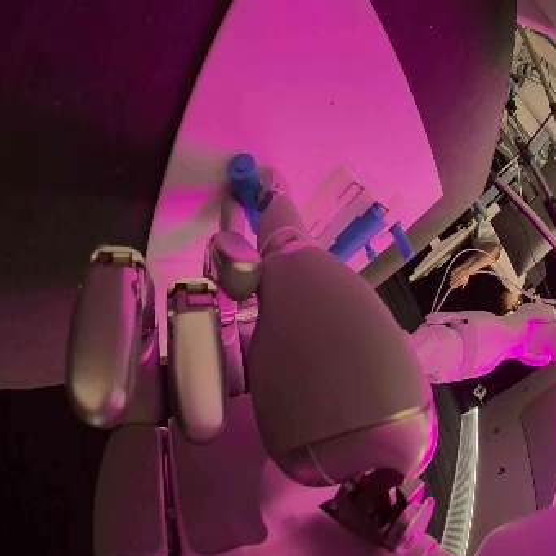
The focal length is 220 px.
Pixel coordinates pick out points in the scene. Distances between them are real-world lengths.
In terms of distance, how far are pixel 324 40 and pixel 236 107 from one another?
1.81 inches

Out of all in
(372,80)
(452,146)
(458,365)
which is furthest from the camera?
(458,365)

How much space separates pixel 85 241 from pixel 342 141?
0.533 ft

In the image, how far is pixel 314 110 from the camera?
0.326 ft

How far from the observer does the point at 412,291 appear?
219.1 cm

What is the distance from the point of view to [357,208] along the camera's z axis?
168 millimetres

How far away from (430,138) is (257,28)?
0.615 ft

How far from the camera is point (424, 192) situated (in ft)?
0.823

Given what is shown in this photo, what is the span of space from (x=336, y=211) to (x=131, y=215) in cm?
14.2

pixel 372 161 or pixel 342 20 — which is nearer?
pixel 342 20

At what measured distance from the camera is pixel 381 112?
117mm

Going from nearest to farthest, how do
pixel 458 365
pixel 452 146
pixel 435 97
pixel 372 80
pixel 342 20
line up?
pixel 342 20 → pixel 372 80 → pixel 435 97 → pixel 452 146 → pixel 458 365

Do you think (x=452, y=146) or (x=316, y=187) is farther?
(x=452, y=146)

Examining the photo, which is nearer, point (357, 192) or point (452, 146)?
point (357, 192)

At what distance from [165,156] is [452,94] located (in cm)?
22.0

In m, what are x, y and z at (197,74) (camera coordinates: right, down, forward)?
(-0.032, -0.063, 0.068)

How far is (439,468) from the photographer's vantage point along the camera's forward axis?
1.425 metres

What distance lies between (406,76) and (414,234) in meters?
0.382

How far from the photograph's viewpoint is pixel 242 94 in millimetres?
79

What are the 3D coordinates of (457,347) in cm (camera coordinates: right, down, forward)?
(31.9, 10.5, 31.1)

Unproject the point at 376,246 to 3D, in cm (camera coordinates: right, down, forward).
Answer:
(15.1, -3.8, 31.4)

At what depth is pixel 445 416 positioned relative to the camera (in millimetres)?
1868

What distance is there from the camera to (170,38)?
5.3 centimetres
